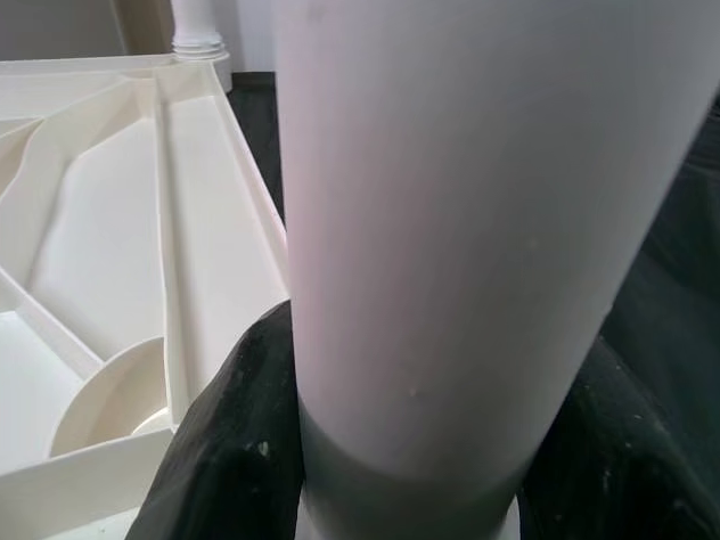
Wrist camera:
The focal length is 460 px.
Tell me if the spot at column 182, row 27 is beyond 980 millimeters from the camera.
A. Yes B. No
B.
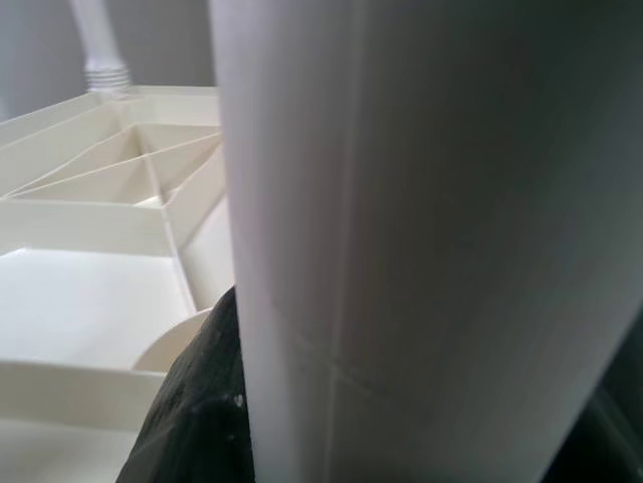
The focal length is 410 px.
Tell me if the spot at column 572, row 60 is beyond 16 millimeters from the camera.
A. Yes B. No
A.
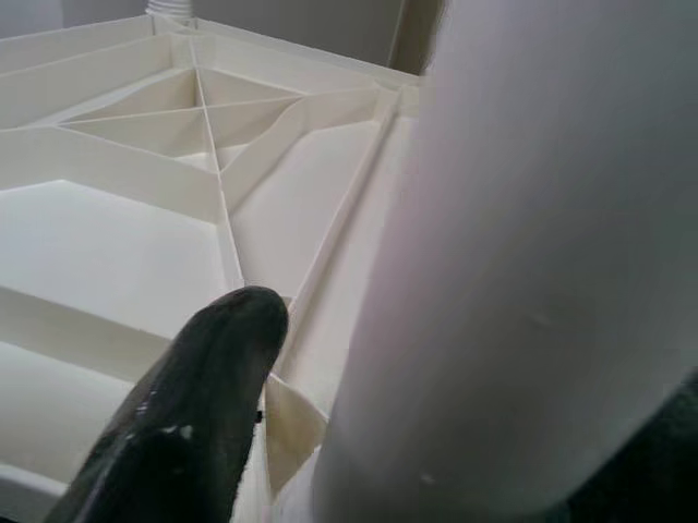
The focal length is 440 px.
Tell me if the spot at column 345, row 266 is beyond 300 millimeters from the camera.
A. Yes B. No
B.
